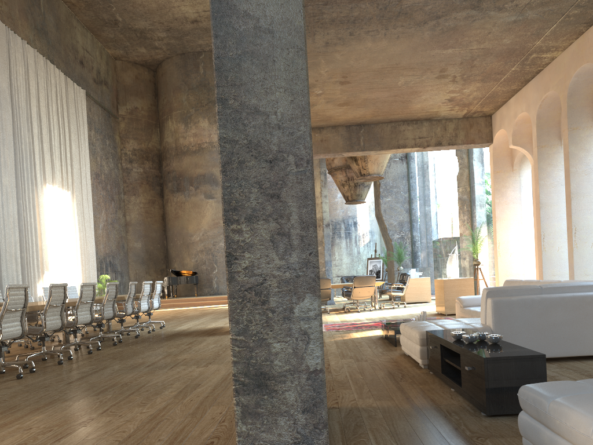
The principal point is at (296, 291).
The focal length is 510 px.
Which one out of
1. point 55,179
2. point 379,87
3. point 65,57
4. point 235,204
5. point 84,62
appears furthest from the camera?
point 84,62

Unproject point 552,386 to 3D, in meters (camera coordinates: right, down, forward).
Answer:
(1.15, 0.43, 2.29)

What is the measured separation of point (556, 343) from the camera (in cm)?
470

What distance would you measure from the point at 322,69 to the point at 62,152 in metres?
13.6

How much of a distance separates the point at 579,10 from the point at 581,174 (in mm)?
2122

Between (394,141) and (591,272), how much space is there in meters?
4.49

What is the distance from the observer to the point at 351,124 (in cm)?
994

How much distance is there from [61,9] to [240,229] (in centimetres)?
2077

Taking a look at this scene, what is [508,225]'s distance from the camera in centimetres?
1002

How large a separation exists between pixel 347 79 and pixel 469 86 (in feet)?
6.96

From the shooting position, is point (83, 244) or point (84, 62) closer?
point (83, 244)

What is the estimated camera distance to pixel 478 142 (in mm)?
9934

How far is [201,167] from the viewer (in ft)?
77.2

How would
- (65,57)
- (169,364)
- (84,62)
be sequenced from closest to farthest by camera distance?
1. (169,364)
2. (65,57)
3. (84,62)

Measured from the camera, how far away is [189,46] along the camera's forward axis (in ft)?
75.0

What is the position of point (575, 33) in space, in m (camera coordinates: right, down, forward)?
(3.61, -3.32, 6.57)

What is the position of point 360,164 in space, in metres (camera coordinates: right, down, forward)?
(1.80, -3.58, 14.35)

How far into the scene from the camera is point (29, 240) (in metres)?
15.2

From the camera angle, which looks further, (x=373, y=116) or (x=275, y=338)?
(x=373, y=116)

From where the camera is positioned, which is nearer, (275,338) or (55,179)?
(275,338)

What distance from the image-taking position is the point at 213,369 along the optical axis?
5393 millimetres

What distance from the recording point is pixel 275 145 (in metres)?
2.41

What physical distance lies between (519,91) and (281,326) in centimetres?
809
